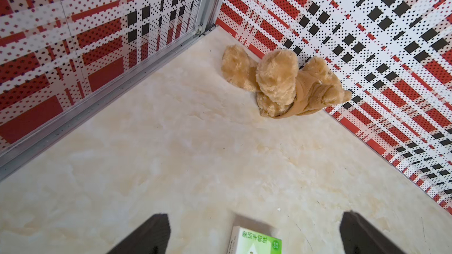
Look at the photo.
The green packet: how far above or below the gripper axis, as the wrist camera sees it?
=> 18.6 centimetres down
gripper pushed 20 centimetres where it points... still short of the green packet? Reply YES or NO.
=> NO
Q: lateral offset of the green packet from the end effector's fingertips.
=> 0.1 centimetres to the right
